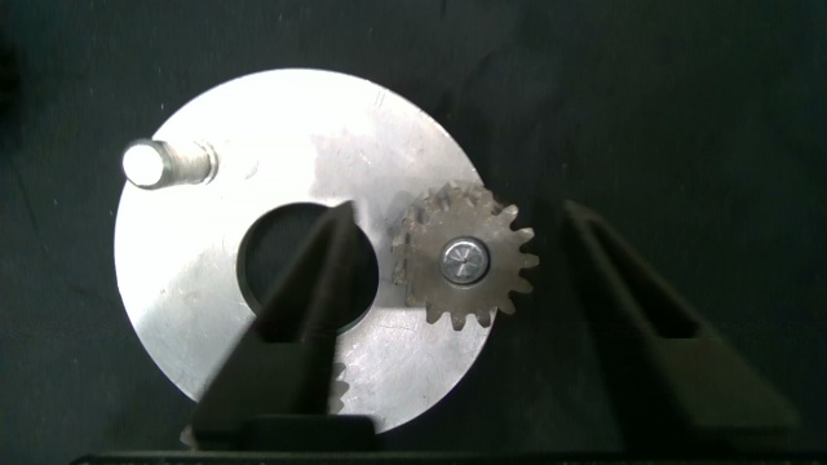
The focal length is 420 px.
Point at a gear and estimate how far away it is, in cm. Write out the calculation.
Pixel: (463, 262)
Opposite edges: (397, 259), (534, 254)
Size in the image = √((534 − 397)² + (259 − 254)²) = 137 px
Real size ≈ 3.7 cm
Depth = focal length × real size / size in the image = 420 × 3.7 / 137 = 11.3 cm
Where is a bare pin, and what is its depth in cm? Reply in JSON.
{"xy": [153, 163], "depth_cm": 12.6}
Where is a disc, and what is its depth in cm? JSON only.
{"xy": [194, 310], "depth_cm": 15.3}
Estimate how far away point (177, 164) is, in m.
0.131
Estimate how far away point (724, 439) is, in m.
0.065
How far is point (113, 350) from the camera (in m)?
0.164
